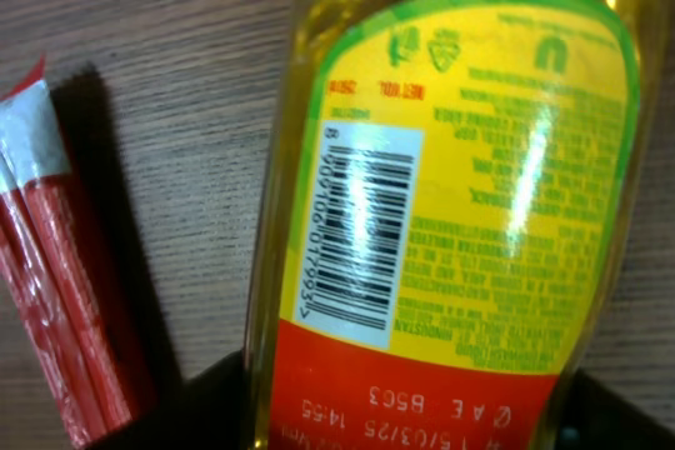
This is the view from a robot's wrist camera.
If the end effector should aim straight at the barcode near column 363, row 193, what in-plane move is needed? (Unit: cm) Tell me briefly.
It needs 0.5cm to the left and 4.9cm up.

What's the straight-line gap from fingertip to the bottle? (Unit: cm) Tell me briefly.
approx 6.3cm

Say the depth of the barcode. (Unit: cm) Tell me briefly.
It's 6.3cm away.

